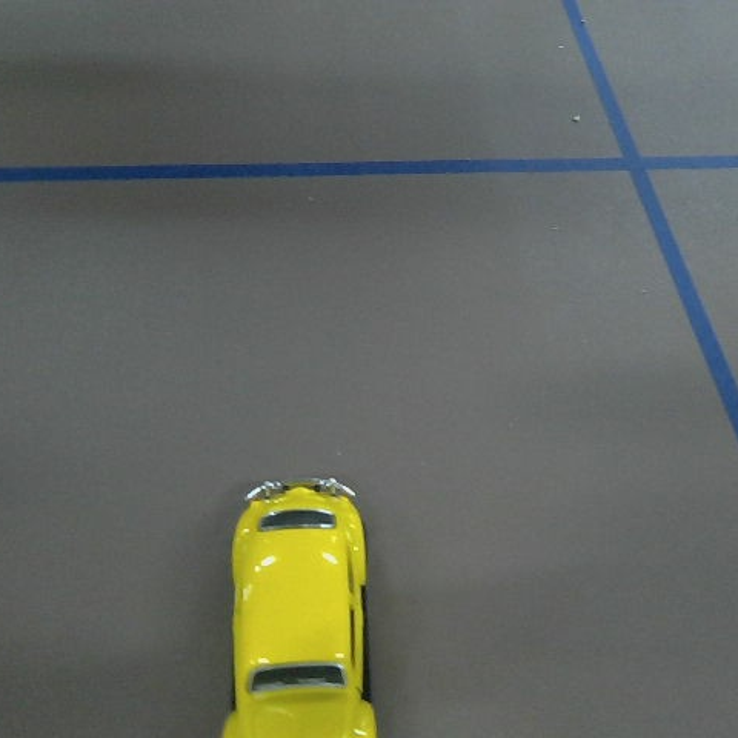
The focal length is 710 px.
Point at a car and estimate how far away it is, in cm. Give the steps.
Position in the image: (300, 538)
Edge pixels: (234, 608), (365, 608)
Apparent span = 365 − 234 = 131 px
Actual span ≈ 4.4 cm
Distance = focal length × actual span / apparent span = 710 × 4.4 / 131 = 23.8 cm
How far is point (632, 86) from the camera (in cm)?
45.2
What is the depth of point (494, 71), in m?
0.448
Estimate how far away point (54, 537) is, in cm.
26.6
